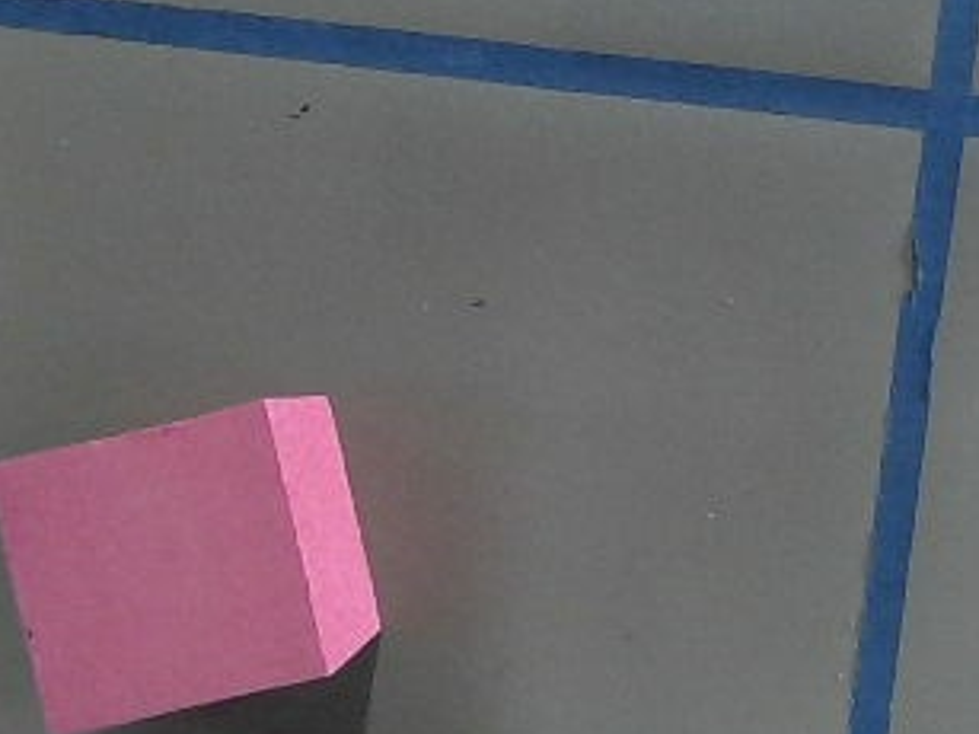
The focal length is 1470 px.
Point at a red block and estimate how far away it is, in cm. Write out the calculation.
Position in the image: (183, 566)
Endpoints: (157, 430), (220, 700)
Apparent span = sqrt((220 - 157)^2 + (700 - 430)^2) = 277 px
Real span: about 5.8 cm
Distance from the camera = focal length * real span / apparent span = 1470 * 5.8 / 277 = 30.8 cm
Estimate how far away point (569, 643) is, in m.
0.368
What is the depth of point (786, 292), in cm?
36.5
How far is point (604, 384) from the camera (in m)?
0.366
